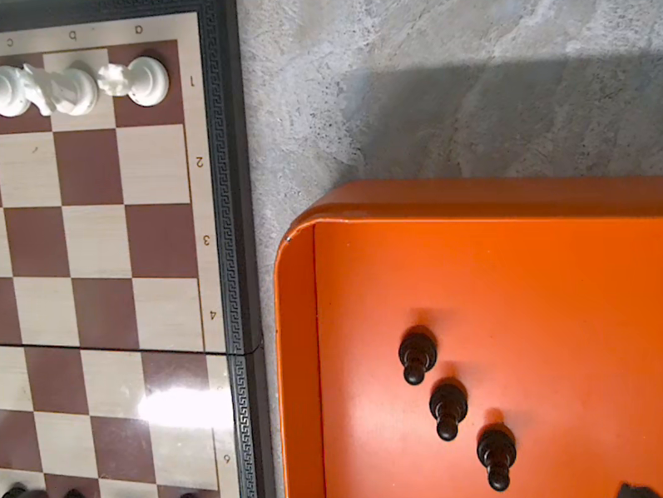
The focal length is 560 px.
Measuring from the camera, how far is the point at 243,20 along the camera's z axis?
0.227m

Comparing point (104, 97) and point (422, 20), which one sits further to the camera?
point (104, 97)

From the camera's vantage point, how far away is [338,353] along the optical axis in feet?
0.818

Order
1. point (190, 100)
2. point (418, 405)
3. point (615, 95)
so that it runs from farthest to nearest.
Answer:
point (418, 405)
point (190, 100)
point (615, 95)

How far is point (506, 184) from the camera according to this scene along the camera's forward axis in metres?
0.207

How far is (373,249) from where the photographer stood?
0.234 meters

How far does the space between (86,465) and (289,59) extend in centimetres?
20.6

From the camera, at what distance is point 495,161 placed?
0.219m

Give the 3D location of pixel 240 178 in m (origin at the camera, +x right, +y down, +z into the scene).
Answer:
(-0.037, -0.028, 0.234)

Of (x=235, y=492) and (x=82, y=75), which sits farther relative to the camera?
(x=235, y=492)

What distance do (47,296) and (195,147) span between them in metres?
0.102

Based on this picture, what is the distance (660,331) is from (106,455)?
24.7cm

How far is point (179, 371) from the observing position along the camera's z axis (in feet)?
0.840

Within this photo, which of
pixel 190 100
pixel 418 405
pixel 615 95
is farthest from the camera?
pixel 418 405

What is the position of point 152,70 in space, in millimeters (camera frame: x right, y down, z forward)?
(-71, -67, 219)

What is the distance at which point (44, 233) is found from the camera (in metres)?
0.255

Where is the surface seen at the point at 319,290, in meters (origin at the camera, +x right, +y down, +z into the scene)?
(-0.005, 0.016, 0.244)

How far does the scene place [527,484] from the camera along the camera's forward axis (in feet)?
0.803

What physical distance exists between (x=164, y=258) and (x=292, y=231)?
0.087 metres

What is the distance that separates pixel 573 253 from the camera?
21.7 cm

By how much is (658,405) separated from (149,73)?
0.233m

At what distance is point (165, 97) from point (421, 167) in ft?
0.356

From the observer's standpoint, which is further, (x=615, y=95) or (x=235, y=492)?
(x=235, y=492)
